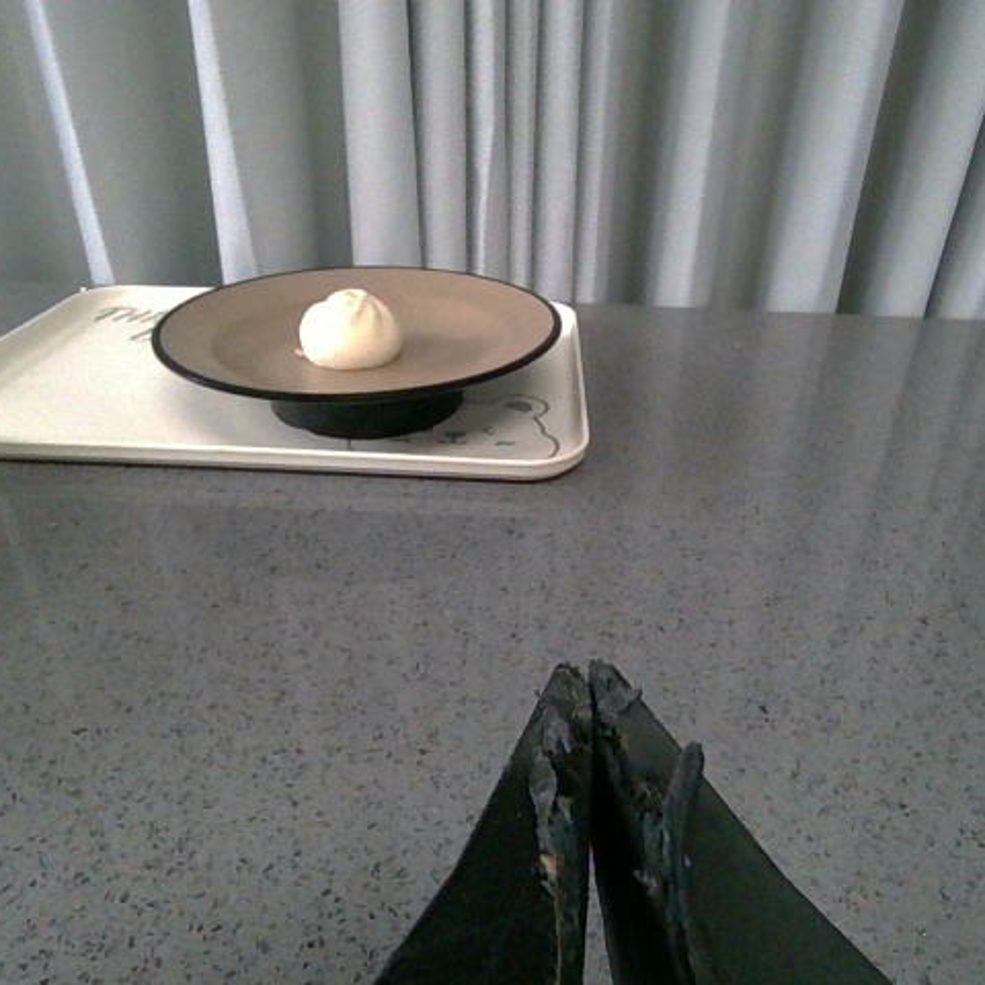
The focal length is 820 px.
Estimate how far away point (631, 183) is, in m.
0.66
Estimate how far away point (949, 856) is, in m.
0.23
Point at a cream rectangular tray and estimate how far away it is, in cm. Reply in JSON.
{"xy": [72, 388], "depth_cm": 51.0}
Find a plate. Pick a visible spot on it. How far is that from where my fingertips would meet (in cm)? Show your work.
Where the fingertips would meet: at (563, 686), depth: about 10.0 cm
Plate: at (473, 329), depth: about 52.2 cm
Ahead = object depth - fingertip depth = 52.2 - 10.0 = 42.2 cm
Right of the fingertips: about -2.5 cm
Down from the fingertips: about -13.3 cm
Distance = sqrt(ahead^2 + right^2 + down^2) = sqrt(42.2^2 + (-2.5)^2 + (-13.3)^2) = 44.3 cm
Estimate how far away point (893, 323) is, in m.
0.67
